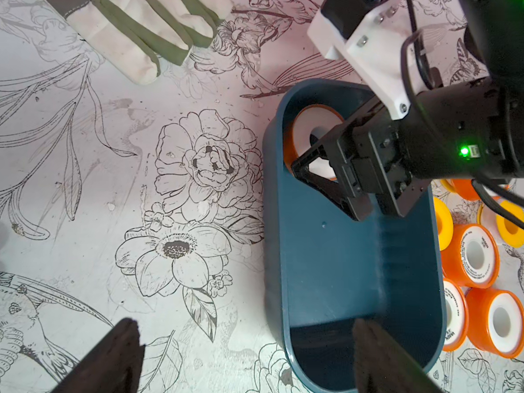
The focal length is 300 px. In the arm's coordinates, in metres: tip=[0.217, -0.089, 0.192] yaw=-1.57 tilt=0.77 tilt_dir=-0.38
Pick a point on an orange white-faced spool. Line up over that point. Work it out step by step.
Orange white-faced spool: at (454, 298)
Where the gripper would land: (179, 277)
Error right in the picture ≈ 0.305 m
Error up in the picture ≈ -0.029 m
Picture right, in the arm's axes = (cos(yaw), sin(yaw)) = (cos(-1.57), sin(-1.57)) = (0.001, -1.000)
Picture up, in the arm's axes = (-sin(yaw), cos(yaw)) = (1.000, 0.001)
Move = error right * picture right + error up * picture up = 0.305 * (0.001, -1.000) + (-0.029) * (1.000, 0.001) = (-0.029, -0.305) m
Target = tip + move = (0.217, -0.089) + (-0.029, -0.305) = (0.188, -0.394) m
Length of the move = sqrt((-0.029)^2 + (-0.305)^2) = 0.306 m
Lined up before moving (within 0.02 m)? 0.306 >= 0.02, so no
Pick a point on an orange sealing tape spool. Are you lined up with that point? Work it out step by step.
Orange sealing tape spool: at (495, 309)
Where the gripper would land: (179, 277)
Error right in the picture ≈ 0.371 m
Error up in the picture ≈ -0.044 m
Picture right, in the arm's axes = (cos(yaw), sin(yaw)) = (cos(-1.57), sin(-1.57)) = (0.001, -1.000)
Picture up, in the arm's axes = (-sin(yaw), cos(yaw)) = (1.000, 0.001)
Move = error right * picture right + error up * picture up = 0.371 * (0.001, -1.000) + (-0.044) * (1.000, 0.001) = (-0.044, -0.371) m
Target = tip + move = (0.217, -0.089) + (-0.044, -0.371) = (0.173, -0.460) m
Length of the move = sqrt((-0.044)^2 + (-0.371)^2) = 0.374 m
Lined up (within 0.02 m)? 0.374 >= 0.02, so no
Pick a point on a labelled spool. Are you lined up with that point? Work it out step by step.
Labelled spool: at (318, 117)
Where the gripper would land: (179, 277)
Error right in the picture ≈ 0.125 m
Error up in the picture ≈ 0.144 m
Picture right, in the arm's axes = (cos(yaw), sin(yaw)) = (cos(-1.57), sin(-1.57)) = (0.001, -1.000)
Picture up, in the arm's axes = (-sin(yaw), cos(yaw)) = (1.000, 0.001)
Move = error right * picture right + error up * picture up = 0.125 * (0.001, -1.000) + 0.144 * (1.000, 0.001) = (0.144, -0.125) m
Target = tip + move = (0.217, -0.089) + (0.144, -0.125) = (0.361, -0.214) m
Length of the move = sqrt(0.144^2 + (-0.125)^2) = 0.191 m
Lined up (within 0.02 m)? 0.191 >= 0.02, so no
